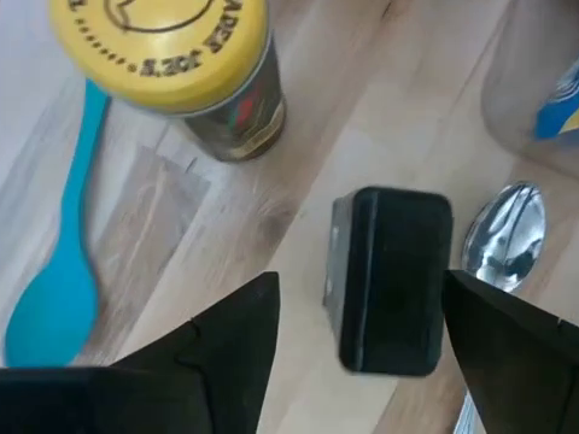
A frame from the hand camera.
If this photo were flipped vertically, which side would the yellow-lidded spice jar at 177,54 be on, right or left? left
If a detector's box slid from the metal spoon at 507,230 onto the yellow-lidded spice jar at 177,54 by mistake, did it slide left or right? left
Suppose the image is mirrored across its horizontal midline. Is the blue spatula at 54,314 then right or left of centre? left
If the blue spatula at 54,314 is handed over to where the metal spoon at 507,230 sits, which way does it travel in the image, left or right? right
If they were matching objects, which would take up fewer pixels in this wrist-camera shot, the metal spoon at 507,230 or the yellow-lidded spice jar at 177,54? the metal spoon
